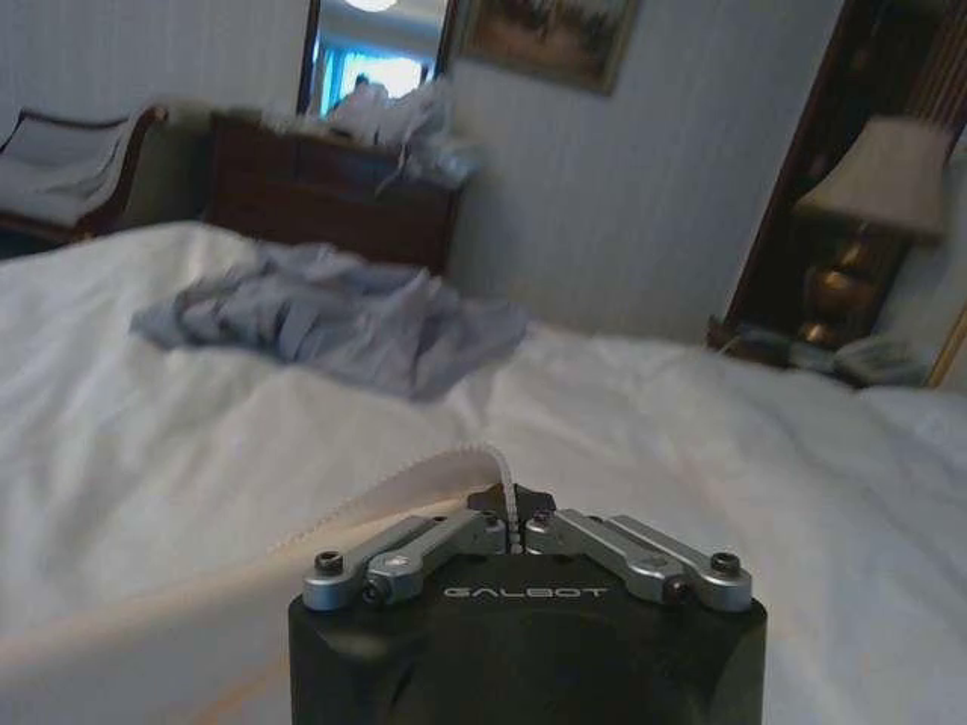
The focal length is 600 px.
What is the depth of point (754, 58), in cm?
287.3
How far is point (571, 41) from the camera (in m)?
2.892
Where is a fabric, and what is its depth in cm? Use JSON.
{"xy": [384, 328], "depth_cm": 85.3}
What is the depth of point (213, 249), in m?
1.227
